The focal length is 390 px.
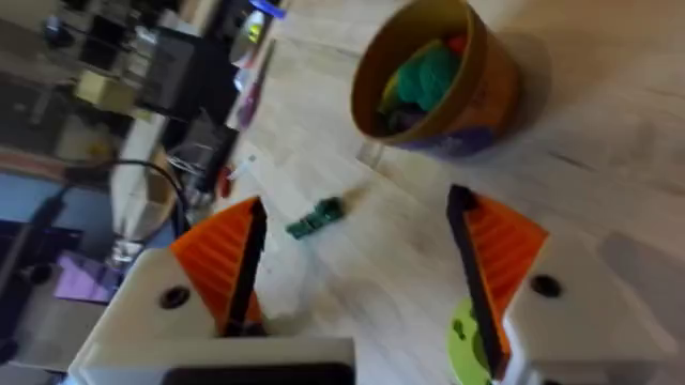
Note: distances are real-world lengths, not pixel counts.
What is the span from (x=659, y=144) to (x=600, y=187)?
0.046m

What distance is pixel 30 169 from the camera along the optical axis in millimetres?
2773

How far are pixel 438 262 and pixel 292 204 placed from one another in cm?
28.5

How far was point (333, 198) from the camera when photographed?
522 millimetres

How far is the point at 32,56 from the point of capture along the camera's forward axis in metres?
3.992

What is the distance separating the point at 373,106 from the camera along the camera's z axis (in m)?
0.402

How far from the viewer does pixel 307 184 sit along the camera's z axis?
0.591 metres

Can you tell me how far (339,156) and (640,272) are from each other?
1.211 feet

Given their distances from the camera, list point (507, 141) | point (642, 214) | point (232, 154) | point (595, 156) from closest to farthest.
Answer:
point (642, 214)
point (595, 156)
point (507, 141)
point (232, 154)

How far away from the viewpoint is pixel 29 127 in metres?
3.754

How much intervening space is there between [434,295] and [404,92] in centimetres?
19.4

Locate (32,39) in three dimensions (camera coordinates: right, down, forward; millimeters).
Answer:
(-3185, -1501, 3958)

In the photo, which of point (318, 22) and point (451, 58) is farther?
point (318, 22)

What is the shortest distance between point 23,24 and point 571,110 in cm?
519.7

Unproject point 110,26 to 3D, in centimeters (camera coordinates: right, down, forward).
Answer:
(-229.0, -156.1, 378.5)

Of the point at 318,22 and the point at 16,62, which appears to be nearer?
the point at 318,22

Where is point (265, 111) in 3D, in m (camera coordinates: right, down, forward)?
(-0.161, -0.150, 0.779)

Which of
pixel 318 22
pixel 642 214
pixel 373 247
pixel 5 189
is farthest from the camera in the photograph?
pixel 5 189

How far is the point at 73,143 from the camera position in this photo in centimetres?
389.4

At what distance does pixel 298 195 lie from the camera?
1.976ft

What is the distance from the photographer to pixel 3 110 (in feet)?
12.079

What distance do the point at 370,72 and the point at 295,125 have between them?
0.290 meters

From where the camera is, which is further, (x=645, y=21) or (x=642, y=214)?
(x=645, y=21)
